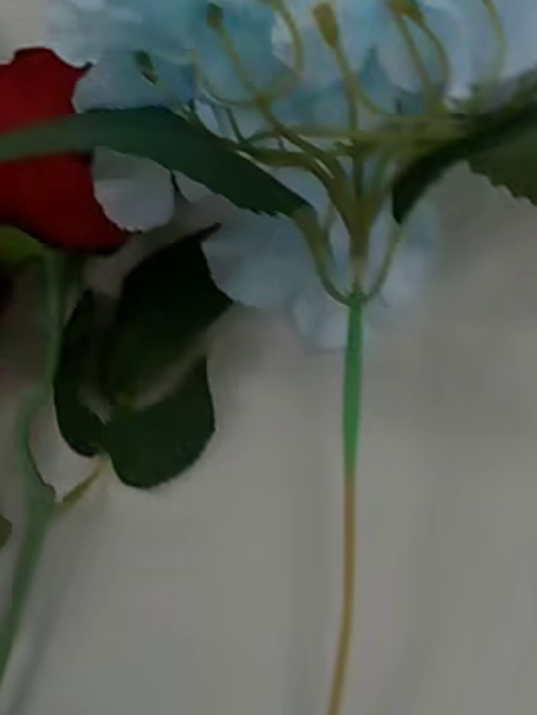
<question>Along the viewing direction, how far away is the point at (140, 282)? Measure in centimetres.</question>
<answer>The estimated depth of the point at (140, 282) from the camera is 26.1 centimetres.</answer>
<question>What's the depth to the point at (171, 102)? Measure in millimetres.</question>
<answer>The estimated depth of the point at (171, 102) from the camera is 204 millimetres.</answer>
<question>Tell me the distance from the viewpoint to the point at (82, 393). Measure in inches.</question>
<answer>The camera sees the point at (82, 393) at a depth of 10.9 inches.</answer>
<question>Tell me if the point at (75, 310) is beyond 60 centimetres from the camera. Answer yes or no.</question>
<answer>no</answer>
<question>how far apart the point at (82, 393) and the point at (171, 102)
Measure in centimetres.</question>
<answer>The 3D distance between the point at (82, 393) and the point at (171, 102) comes to 11.6 centimetres.</answer>
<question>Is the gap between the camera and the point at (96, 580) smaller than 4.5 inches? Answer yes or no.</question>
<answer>no</answer>
